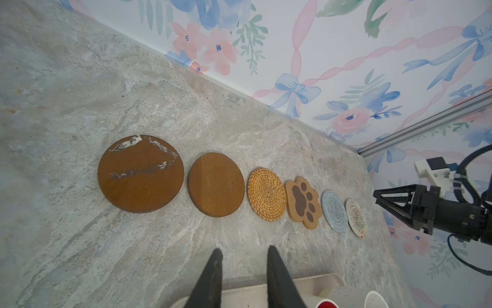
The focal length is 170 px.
The arm's lateral step to align the jaws with the plain brown disc at (141, 170) is one hundred forty-two millimetres left.
Measured left/right from the fingertips, the paw sits one hundred fifty-one millimetres right.
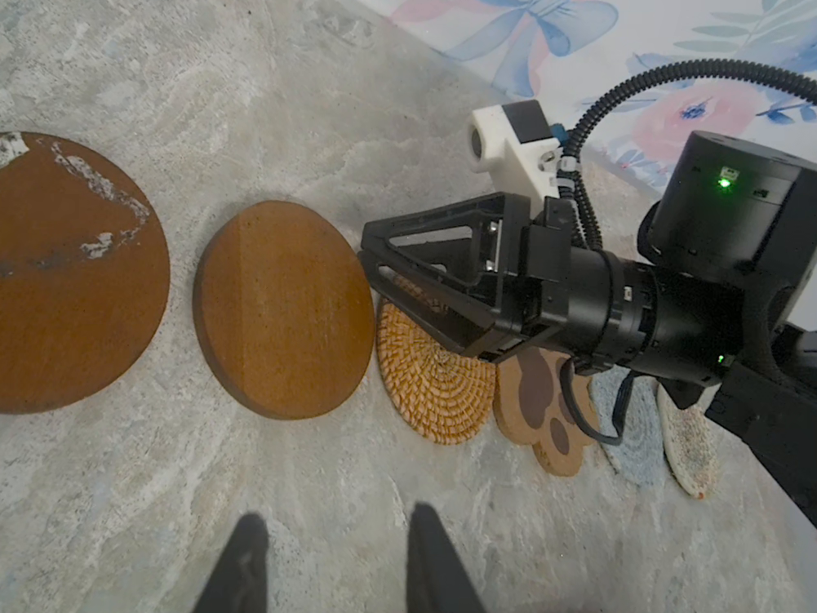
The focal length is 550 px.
The arm's lateral step to align the jaws with the plain brown disc at (17, 255) is one hundred twenty-two millimetres left.
